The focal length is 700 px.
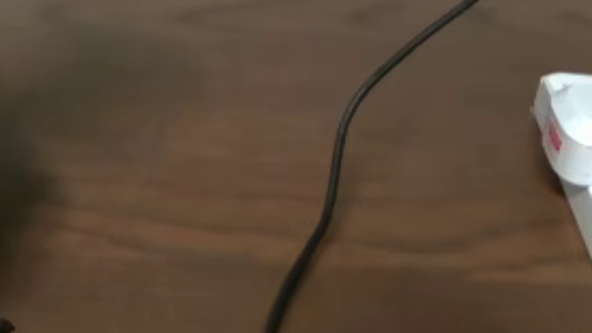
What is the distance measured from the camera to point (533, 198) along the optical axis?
0.368 metres

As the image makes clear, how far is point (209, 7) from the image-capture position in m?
0.542

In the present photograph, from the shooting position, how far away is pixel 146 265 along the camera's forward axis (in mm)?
331

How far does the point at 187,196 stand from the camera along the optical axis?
36.9cm

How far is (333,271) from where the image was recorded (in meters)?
0.328

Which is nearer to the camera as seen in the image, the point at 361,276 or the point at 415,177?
the point at 361,276

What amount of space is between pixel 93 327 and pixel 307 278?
0.311 ft

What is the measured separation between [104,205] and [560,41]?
1.136ft

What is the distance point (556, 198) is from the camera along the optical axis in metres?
0.368

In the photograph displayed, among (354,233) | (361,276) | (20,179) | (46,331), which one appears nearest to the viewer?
(46,331)

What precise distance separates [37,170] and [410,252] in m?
0.205

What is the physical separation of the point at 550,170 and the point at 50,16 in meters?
0.379

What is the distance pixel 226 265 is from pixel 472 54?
25.4 cm

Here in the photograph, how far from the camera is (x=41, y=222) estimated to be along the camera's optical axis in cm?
35.3

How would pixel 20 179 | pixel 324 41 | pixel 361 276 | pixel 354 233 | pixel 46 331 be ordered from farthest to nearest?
pixel 324 41 → pixel 20 179 → pixel 354 233 → pixel 361 276 → pixel 46 331

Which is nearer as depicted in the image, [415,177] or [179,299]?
[179,299]

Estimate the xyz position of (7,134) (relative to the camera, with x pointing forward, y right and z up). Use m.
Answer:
(0.411, -0.169, 0.019)

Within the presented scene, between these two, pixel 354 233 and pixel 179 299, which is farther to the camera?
pixel 354 233

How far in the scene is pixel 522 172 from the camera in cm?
38.5

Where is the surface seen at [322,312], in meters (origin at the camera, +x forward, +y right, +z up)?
(0.310, 0.012, -0.062)

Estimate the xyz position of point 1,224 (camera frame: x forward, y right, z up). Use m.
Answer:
(0.351, -0.145, -0.028)

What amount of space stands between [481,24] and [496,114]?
0.127 metres

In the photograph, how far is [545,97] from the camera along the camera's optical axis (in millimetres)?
387
